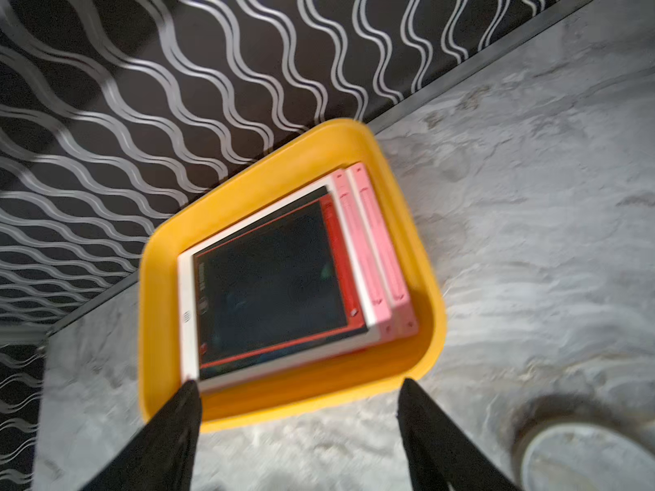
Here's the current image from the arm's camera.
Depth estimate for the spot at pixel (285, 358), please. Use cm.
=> About 30.7 centimetres.
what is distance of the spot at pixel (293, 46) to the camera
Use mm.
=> About 272 millimetres.
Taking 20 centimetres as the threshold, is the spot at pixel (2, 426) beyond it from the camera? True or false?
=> True.
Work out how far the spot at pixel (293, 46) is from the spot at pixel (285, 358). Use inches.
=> About 12.1 inches.
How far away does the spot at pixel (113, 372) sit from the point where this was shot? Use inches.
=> About 17.5 inches.
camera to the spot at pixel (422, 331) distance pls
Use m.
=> About 0.254 metres.
